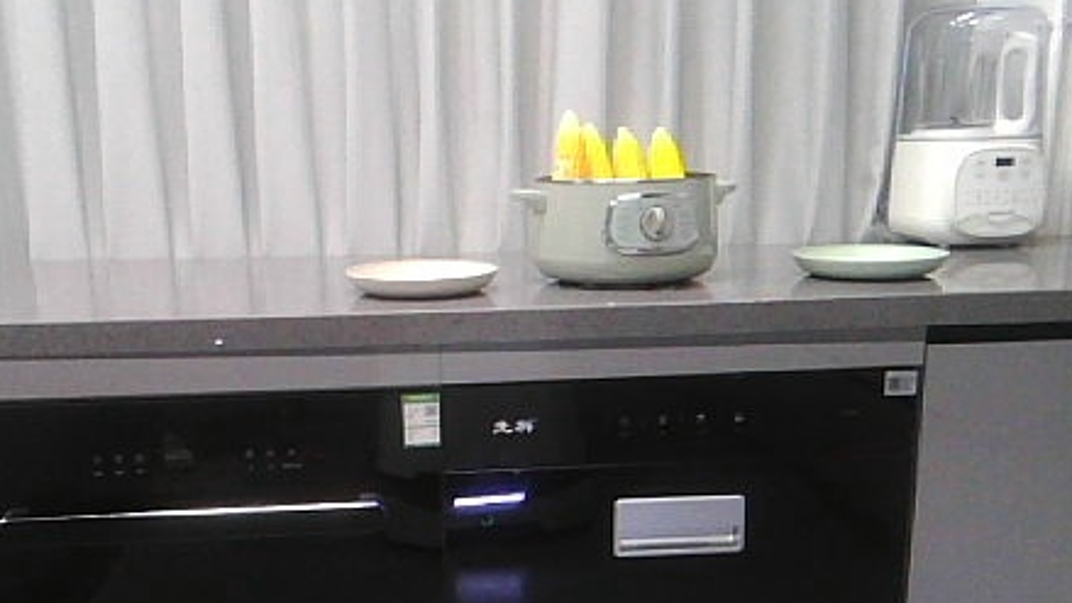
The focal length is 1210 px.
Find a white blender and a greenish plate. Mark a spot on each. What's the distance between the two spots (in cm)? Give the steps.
White blender: at (973, 130), depth ≈ 186.8 cm
Greenish plate: at (872, 264), depth ≈ 154.8 cm
Offset in the image plane ≈ 35.9 cm
Depth offset = 186.8 - 154.8 = 32.0 cm
Straight-line distance = √(offset in the image plane² + depth offset²) = √(35.9² + 32.0²) = 48.1 cm
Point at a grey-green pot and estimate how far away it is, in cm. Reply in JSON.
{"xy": [623, 230], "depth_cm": 148.6}
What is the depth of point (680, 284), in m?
1.552
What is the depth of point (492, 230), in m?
2.013
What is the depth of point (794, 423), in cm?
148.5
